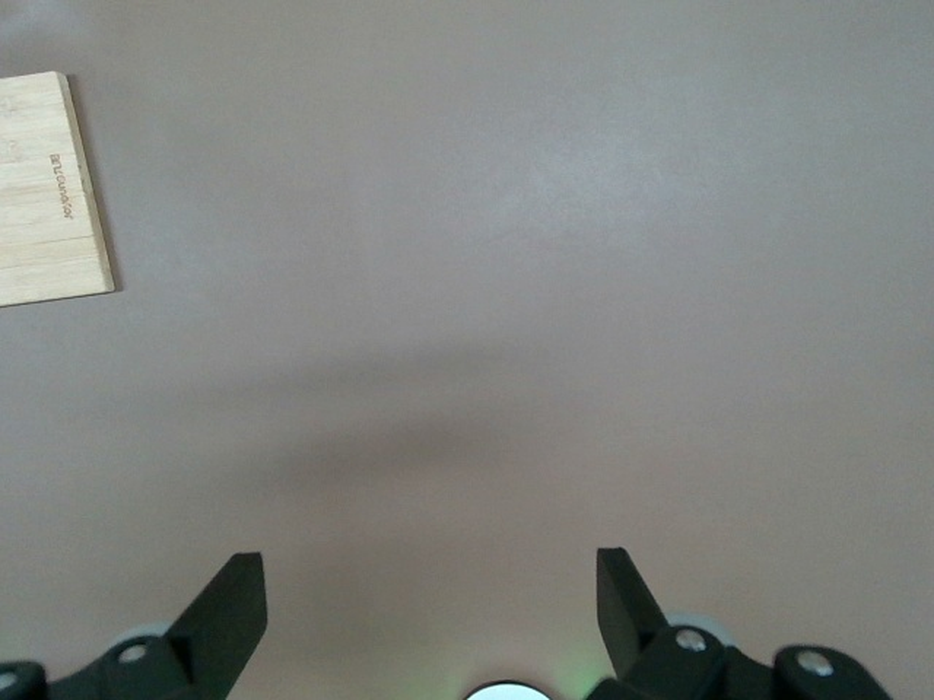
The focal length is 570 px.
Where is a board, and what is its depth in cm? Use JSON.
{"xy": [53, 251], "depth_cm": 63.3}
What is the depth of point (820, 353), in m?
0.626
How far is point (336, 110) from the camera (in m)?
0.608
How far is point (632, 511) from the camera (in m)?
0.669
